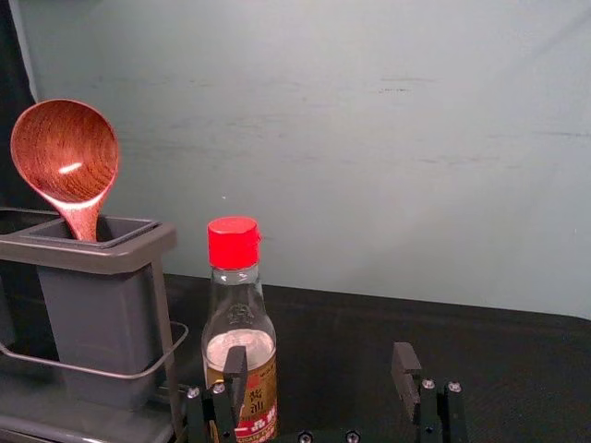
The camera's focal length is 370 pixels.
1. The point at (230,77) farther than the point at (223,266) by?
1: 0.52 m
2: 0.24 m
1: 0.52 m
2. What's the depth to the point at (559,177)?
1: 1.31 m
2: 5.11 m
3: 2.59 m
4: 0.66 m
4: 0.66 m
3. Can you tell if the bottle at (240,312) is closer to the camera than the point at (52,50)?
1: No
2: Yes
2: Yes
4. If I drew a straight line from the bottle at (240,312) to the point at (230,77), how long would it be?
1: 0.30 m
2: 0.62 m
2: 0.62 m
